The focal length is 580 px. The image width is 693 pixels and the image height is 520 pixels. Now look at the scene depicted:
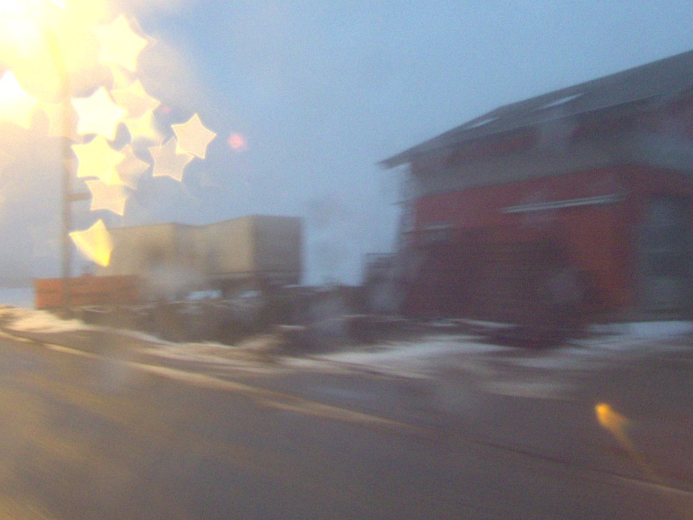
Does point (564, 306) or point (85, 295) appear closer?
point (564, 306)

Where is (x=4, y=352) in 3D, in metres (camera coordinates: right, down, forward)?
(-5.38, 1.41, 9.30)

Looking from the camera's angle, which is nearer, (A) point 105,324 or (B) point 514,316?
(B) point 514,316

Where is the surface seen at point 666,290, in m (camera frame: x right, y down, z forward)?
(8.20, 0.77, 14.54)

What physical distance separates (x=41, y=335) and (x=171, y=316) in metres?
4.14

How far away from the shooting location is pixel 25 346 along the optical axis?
33.1ft

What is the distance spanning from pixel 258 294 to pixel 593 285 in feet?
33.1

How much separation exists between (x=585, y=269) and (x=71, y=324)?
35.2ft

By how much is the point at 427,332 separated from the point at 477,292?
2357 millimetres

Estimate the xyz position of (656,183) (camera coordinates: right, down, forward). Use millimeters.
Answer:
(7448, -1788, 13595)

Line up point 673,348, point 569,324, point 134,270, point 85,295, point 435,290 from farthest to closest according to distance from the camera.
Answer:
point 134,270
point 85,295
point 435,290
point 569,324
point 673,348

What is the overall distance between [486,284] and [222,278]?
9896 mm

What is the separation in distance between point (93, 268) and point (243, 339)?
604 centimetres

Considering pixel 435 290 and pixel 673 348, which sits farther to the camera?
pixel 435 290

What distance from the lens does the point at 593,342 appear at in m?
9.01

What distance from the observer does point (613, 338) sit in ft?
31.1

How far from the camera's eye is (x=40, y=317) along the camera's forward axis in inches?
509

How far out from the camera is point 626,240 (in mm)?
13315

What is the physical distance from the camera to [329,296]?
17763 millimetres

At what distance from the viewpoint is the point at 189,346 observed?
1495 centimetres

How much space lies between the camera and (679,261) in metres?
15.2

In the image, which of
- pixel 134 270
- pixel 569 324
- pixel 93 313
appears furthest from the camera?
pixel 134 270

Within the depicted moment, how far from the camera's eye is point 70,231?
1346cm
